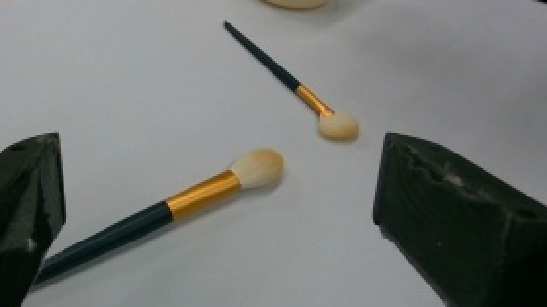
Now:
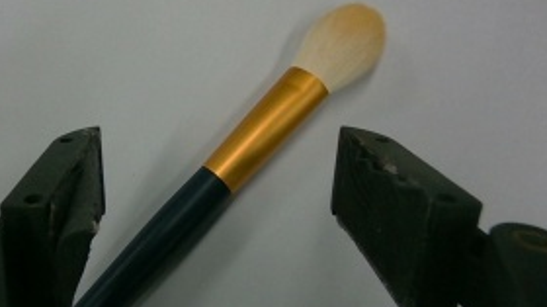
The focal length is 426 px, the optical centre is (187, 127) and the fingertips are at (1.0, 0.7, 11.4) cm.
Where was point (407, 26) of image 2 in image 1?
[304, 171]
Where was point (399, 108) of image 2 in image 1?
[289, 208]
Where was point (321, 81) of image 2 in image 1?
[238, 178]
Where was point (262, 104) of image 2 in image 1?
[204, 182]
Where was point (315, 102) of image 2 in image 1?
[234, 188]
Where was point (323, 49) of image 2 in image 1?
[242, 163]
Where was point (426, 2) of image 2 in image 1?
[317, 162]
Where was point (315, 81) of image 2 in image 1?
[236, 178]
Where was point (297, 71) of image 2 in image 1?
[228, 171]
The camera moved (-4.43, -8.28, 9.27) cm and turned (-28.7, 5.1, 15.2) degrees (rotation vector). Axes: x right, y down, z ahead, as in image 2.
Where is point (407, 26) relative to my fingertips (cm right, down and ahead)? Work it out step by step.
Same point in image 1: (304, 171)
Lens distortion: small
Corrected for the turn = (304, 171) rotated by (28.7, -5.1, -15.2) degrees = (251, -79)
Shift in x = 251 − 407 = -156 px
Pixels from centre = 251 − 187 = 64 px
Depth = (focal length × move right − pixels from centre × move ahead) ÷ shift = (426 × (-4.43) − 64 × 9.27) ÷ (-156) = (-1887.18 − 593.28) ÷ (-156) = -2480.46 ÷ (-156) = 15.9 cm
Right of the camera = (x − centre x) × depth ÷ focal length = (407 − 187) × 15.9 ÷ 426 = 8.2 cm
Down from the camera = (y − centre y) × depth ÷ focal length = (26 − 127) × 15.9 ÷ 426 = -3.8 cm
From the fingertips = (right, down, depth) − fingertips = (8.2, -3.8, 15.9) − (1.0, 0.7, 11.4) = (7.2, -4.5, 4.5) cm
Would the fingertips close on that exact spot? no
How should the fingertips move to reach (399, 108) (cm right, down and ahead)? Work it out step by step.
Same point in image 1: (289, 208)
Lens distortion: small
Corrected for the turn = (289, 208) rotated by (28.7, -5.1, -15.2) degrees = (242, -34)
Shift in x = 242 − 399 = -157 px
Pixels from centre = 242 − 187 = 55 px
Depth = (focal length × move right − pixels from centre × move ahead) ÷ shift = (426 × (-4.43) − 55 × 9.27) ÷ (-157) = (-1887.18 − 509.85) ÷ (-157) = -2397.03 ÷ (-157) = 15.3 cm
Right of the camera = (x − centre x) × depth ÷ focal length = (399 − 187) × 15.3 ÷ 426 = 7.6 cm
Down from the camera = (y − centre y) × depth ÷ focal length = (108 − 127) × 15.3 ÷ 426 = -0.7 cm
From the fingertips = (right, down, depth) − fingertips = (7.6, -0.7, 15.3) − (1.0, 0.7, 11.4) = (6.6, -1.4, 3.9) cm
Would the fingertips close on that exact spot? no
